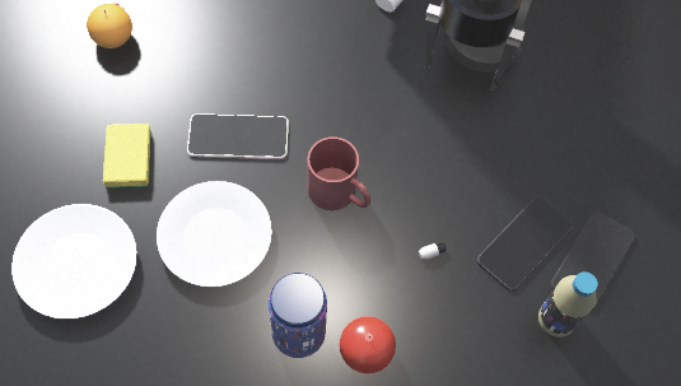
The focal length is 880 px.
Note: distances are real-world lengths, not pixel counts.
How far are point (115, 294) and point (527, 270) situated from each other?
611 mm

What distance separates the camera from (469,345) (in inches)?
50.63

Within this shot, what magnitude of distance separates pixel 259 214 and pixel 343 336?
0.241 m

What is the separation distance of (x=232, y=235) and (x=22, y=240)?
31.0cm

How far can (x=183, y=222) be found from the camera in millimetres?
1349

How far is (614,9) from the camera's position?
156.3cm

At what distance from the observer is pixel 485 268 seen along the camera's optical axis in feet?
4.369

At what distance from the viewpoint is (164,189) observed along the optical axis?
138.0cm

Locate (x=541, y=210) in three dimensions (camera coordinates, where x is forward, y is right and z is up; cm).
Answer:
(137.6, 31.3, -2.8)

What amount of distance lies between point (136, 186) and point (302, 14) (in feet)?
1.392

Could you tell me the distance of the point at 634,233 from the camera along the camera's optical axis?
1365mm

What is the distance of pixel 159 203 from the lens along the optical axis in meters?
1.369

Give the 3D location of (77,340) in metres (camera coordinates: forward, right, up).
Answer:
(1.270, -0.379, -0.212)

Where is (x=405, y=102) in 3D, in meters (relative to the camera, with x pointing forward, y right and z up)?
(1.464, 0.108, 0.150)

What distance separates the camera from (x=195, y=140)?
4.627 ft

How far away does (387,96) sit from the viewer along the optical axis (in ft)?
4.817

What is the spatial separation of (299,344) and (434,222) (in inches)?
12.08
